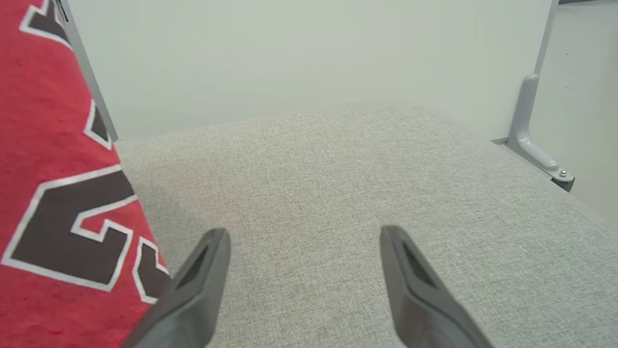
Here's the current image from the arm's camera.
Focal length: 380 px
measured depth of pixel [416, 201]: 303 mm.
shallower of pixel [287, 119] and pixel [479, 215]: Pixel [479, 215].
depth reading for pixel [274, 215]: 291 mm.
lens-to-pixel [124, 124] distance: 758 mm.
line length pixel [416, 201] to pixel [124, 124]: 657 mm.
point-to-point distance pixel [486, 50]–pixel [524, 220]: 714 mm.
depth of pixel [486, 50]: 881 mm.
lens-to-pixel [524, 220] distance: 282 mm.
